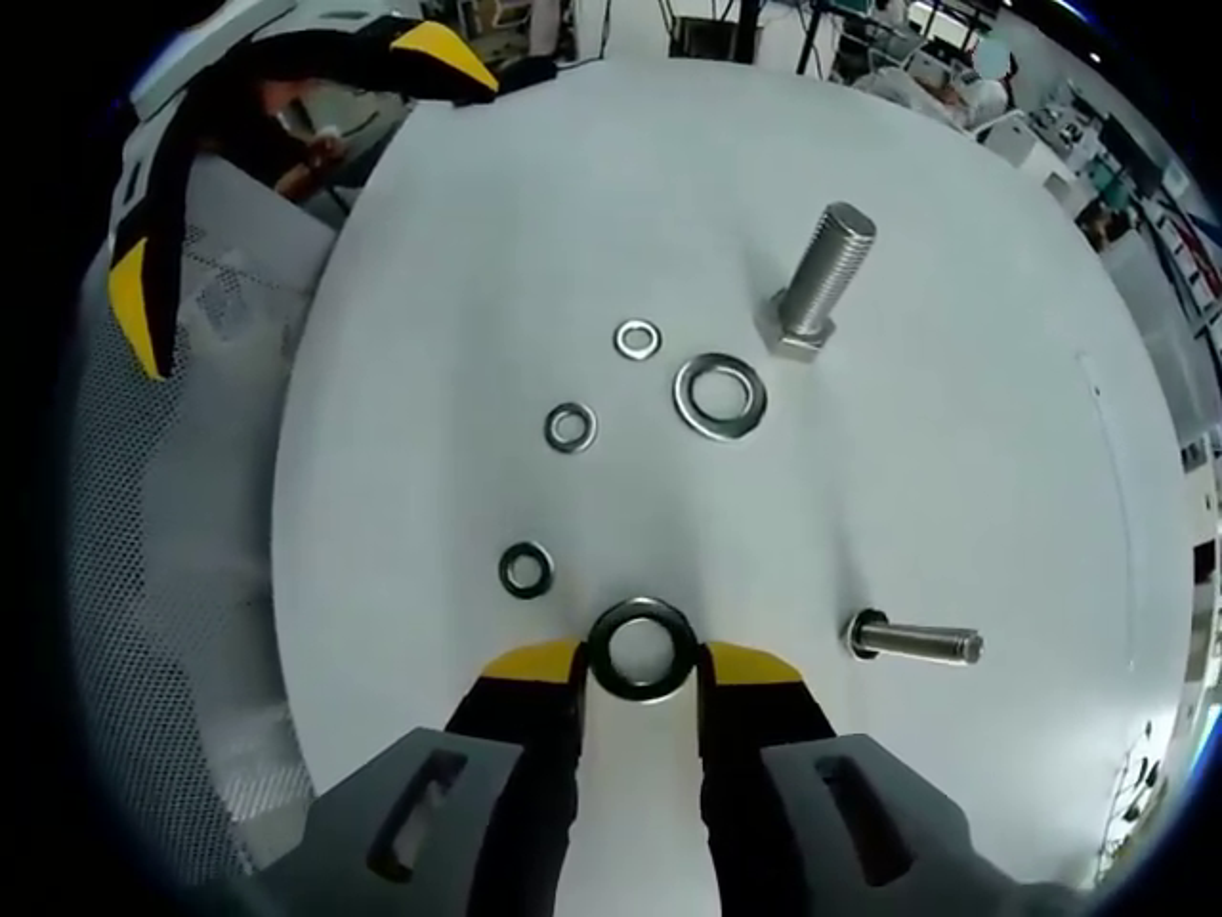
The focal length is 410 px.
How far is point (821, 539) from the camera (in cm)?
13.1
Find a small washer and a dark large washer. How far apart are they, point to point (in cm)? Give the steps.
Small washer: pixel (566, 444), depth ≈ 14.1 cm
Dark large washer: pixel (638, 610), depth ≈ 12.5 cm
Offset across the image ≈ 6.0 cm
Depth offset = 14.1 − 12.5 = 1.6 cm
Distance = √(offset across the image² + depth offset²) = √(6.0² + 1.6²) = 6.2 cm
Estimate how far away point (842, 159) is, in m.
0.21
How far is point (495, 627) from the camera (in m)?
0.12
